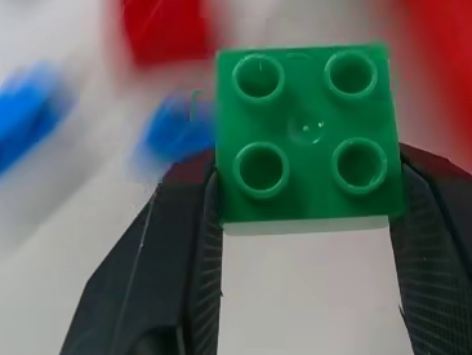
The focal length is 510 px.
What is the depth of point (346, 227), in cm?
9.0
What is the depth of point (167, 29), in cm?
15.3
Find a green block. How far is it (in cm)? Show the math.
Location: (311, 138)
Opposite edges: (216, 142), (396, 134)
Apparent size = √((396 - 216)² + (142 - 134)²) = 180 px
Physical size ≈ 3.1 cm
Distance from the camera = focal length · physical size / apparent size = 510 · 3.1 / 180 = 8.8 cm
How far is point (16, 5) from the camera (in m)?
0.177
